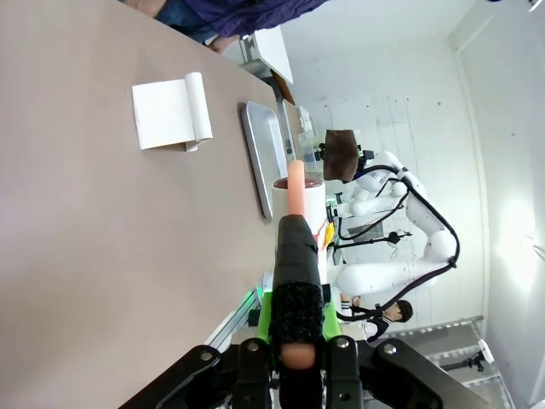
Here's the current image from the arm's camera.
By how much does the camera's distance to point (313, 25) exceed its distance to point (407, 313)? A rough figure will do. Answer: 2 ft
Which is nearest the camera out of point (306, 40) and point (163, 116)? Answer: point (163, 116)
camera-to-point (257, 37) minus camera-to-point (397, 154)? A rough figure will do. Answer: -9 ft
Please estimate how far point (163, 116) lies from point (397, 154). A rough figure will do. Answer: 13 ft
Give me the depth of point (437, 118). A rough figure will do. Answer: 12 ft
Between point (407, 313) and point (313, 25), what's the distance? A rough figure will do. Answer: 11 ft
